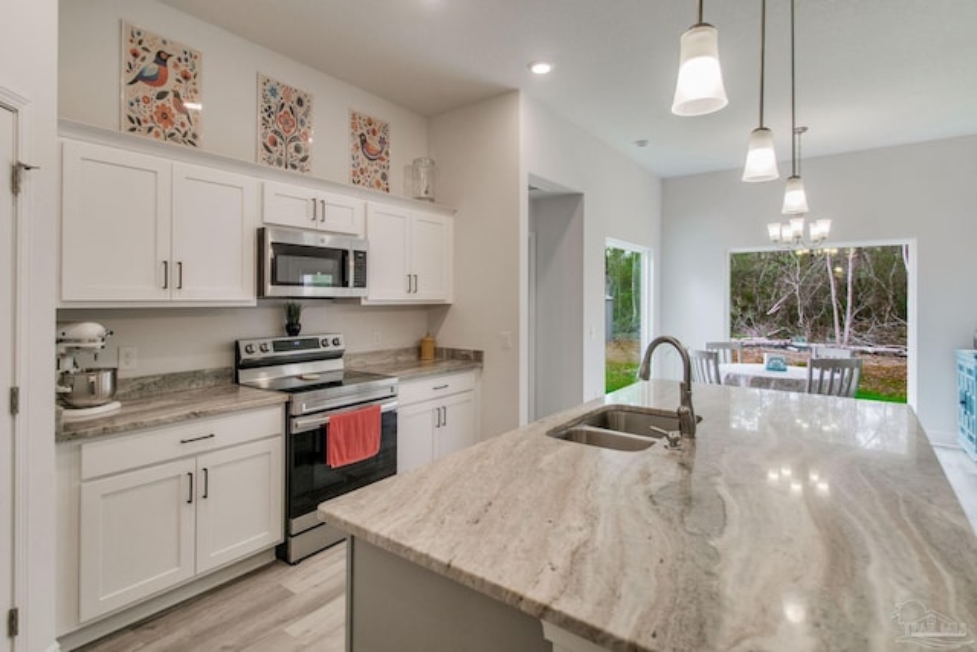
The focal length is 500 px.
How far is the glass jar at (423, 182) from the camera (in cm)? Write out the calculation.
Endpoints: (423, 157), (423, 200)
Actual size ≈ 35.9 cm
Size in the image = 200 − 157 = 43 px
Distance from the camera = focal length × actual size / size in the image = 500 × 35.9 / 43 = 417.4 cm
